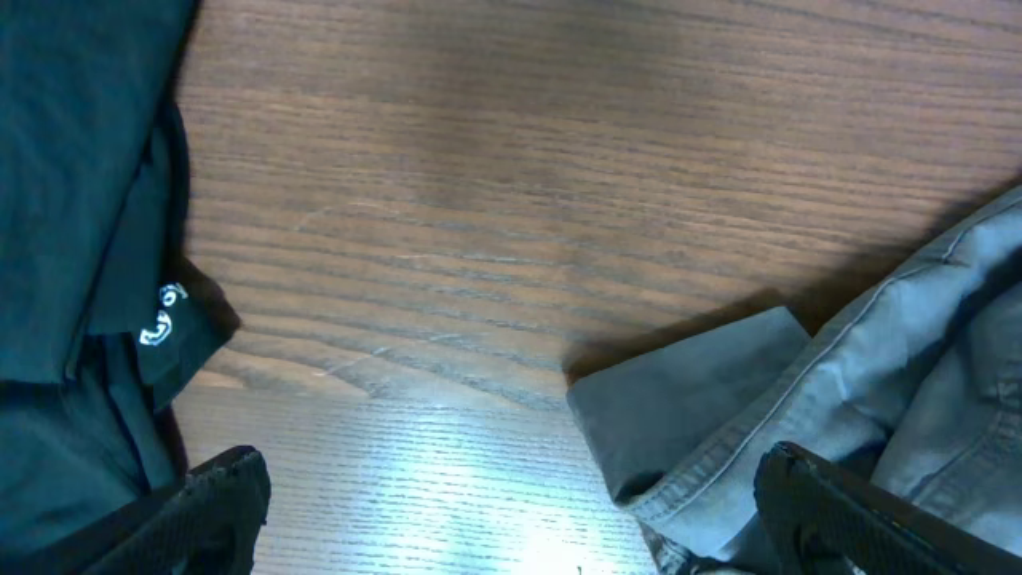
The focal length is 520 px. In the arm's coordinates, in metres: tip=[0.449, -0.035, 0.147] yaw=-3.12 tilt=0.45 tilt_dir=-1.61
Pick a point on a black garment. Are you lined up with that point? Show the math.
Black garment: at (112, 336)
Where the gripper would land: (503, 354)
Error right in the picture ≈ -0.177 m
Error up in the picture ≈ 0.008 m
Picture right, in the arm's axes = (cos(yaw), sin(yaw)) = (cos(-3.12), sin(-3.12)) = (-1.000, -0.022)
Picture up, in the arm's axes = (-sin(yaw), cos(yaw)) = (0.022, -1.000)
Move = error right × picture right + error up × picture up = -0.177 × (-1.000, -0.022) + 0.008 × (0.022, -1.000) = (0.177, -0.004) m
New position = tip + move = (0.449, -0.035) + (0.177, -0.004) = (0.626, -0.039) m
Length of the move = √(0.177² + (-0.004)²) = 0.177 m
Lined up (within 0.02 m)? 0.177 ≥ 0.02, so no
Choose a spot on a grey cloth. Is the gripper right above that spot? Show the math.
Grey cloth: at (896, 390)
Where the gripper would land: (503, 354)
Error right in the picture ≈ 0.178 m
Error up in the picture ≈ -0.013 m
Picture right, in the arm's axes = (cos(yaw), sin(yaw)) = (cos(-3.12), sin(-3.12)) = (-1.000, -0.022)
Picture up, in the arm's axes = (-sin(yaw), cos(yaw)) = (0.022, -1.000)
Move = error right × picture right + error up × picture up = 0.178 × (-1.000, -0.022) + (-0.013) × (0.022, -1.000) = (-0.178, 0.009) m
New position = tip + move = (0.449, -0.035) + (-0.178, 0.009) = (0.271, -0.026) m
Length of the move = √((-0.178)² + 0.009²) = 0.178 m
Lined up (within 0.02 m)? 0.178 ≥ 0.02, so no
